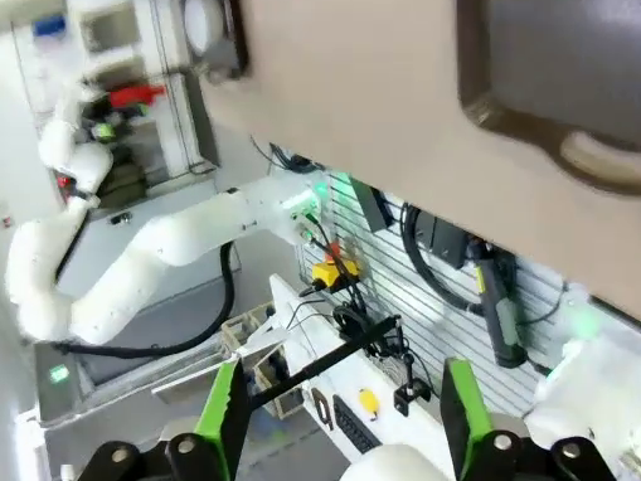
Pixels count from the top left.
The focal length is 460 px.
The spot at pixel (x=534, y=304) is farther from the camera than the spot at pixel (x=528, y=131) by 0.3 m.
The z-distance from the camera to the spot at pixel (x=192, y=170) is 4.6 m.
The range from the camera to the spot at pixel (x=13, y=354) is 3.9 m.
The spot at pixel (x=510, y=280) has a depth from the camera of 0.6 m.
The spot at pixel (x=281, y=300) appears at a camera distance of 1.4 m.
The actual distance between the spot at pixel (x=13, y=354) and the spot at pixel (x=192, y=170) is close to 2.7 m.
